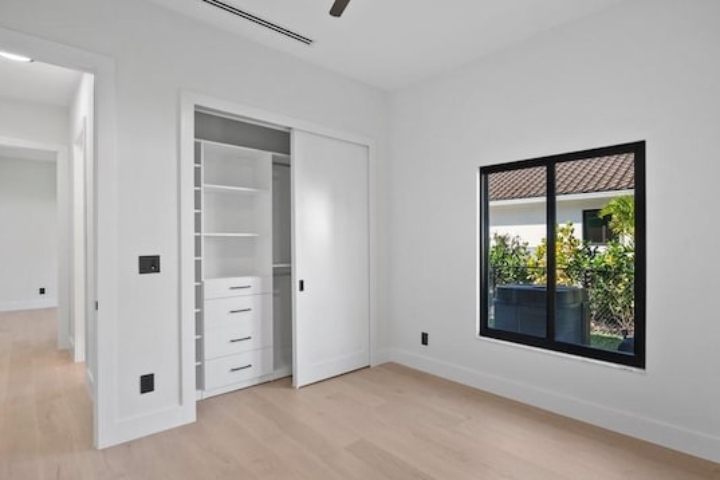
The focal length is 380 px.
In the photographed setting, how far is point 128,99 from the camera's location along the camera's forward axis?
263cm

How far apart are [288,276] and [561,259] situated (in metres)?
2.56

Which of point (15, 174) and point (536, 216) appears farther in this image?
point (15, 174)

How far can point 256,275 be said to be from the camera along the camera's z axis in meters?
3.68

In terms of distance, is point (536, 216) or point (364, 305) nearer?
point (536, 216)

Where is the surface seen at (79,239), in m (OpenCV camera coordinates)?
(-2.84, -0.01, 4.15)

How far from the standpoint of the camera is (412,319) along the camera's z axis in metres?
3.94

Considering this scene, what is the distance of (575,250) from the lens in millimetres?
2864

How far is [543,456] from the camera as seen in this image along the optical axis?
2.21 m

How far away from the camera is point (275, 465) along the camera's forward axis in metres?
2.24

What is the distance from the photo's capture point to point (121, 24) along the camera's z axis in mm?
2616

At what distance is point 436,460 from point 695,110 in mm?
2593

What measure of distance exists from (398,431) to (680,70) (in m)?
2.91

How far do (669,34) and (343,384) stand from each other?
11.6 feet

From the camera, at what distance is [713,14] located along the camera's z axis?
2092 mm

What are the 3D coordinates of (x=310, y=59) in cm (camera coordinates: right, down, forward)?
(-43, -161, 348)

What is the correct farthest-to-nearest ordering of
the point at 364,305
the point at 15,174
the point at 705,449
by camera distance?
the point at 15,174 → the point at 364,305 → the point at 705,449

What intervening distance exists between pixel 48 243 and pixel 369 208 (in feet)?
22.8

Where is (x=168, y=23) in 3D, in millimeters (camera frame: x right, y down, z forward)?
(-1324, -1511, 2797)

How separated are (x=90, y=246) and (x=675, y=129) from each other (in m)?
4.23

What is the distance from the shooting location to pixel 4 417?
296 cm

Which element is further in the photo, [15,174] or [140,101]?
[15,174]

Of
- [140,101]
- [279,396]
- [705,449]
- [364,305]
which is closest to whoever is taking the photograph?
[705,449]
